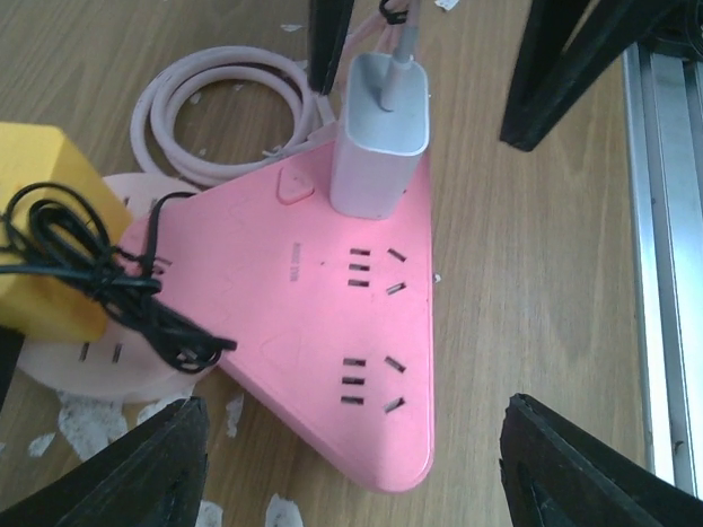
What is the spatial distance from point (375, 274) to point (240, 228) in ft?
0.173

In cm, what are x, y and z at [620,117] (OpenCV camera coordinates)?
(16.8, -9.1, 27.5)

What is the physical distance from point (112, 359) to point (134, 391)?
0.051ft

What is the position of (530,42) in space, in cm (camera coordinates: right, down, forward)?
(5.8, -7.2, 14.4)

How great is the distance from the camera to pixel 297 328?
15.2 centimetres

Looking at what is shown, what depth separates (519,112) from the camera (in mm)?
141

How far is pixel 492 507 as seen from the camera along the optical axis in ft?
0.615

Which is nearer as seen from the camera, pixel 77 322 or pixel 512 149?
pixel 77 322

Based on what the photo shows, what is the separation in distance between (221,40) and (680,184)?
29.2cm

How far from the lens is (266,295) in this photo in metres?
0.155

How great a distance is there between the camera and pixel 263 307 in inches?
6.03

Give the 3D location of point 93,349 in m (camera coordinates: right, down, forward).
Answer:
(-0.102, 0.034, 0.173)

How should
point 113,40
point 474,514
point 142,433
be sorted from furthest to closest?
point 113,40 > point 474,514 > point 142,433

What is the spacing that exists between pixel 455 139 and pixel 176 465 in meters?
0.229

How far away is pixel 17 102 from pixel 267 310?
0.217 m

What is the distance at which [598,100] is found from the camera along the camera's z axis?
27.9 centimetres

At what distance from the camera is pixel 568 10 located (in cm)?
14.3

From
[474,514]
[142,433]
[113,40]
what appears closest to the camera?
[142,433]

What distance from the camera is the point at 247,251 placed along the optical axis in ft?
0.527

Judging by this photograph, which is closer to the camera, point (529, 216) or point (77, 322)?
point (77, 322)

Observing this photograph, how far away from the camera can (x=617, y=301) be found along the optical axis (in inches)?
8.96

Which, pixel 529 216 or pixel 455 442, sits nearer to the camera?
pixel 455 442

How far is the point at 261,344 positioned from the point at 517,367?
0.128 meters
